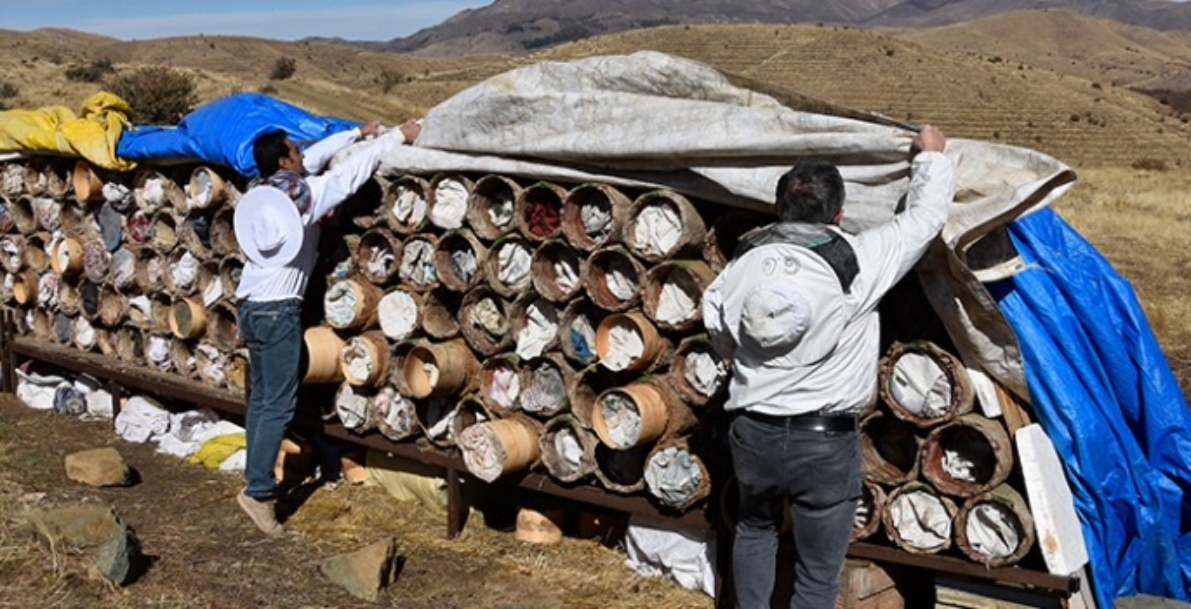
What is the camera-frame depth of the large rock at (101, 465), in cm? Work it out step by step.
Edges: (64, 469), (129, 466)
Physical size across the line of sight ≈ 35.3 cm
Size in the image = √((129 - 64)² + (469 - 466)²) = 65 px
Focal length ≈ 1060 px
Distance from the camera = focal length × physical size / size in the image = 1060 × 35.3 / 65 = 575.7 cm
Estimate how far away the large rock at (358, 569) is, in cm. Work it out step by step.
Edges: (320, 568), (395, 568)
Physical size across the line of sight ≈ 32.1 cm
Size in the image = 395 - 320 = 75 px
Distance from the camera = focal length × physical size / size in the image = 1060 × 32.1 / 75 = 453.7 cm
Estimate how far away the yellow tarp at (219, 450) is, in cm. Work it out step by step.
Edges: (199, 464), (243, 432)
Physical size across the line of sight ≈ 32.3 cm
Size in the image = √((243 - 199)² + (464 - 432)²) = 54 px
Distance from the camera = focal length × physical size / size in the image = 1060 × 32.3 / 54 = 634.0 cm
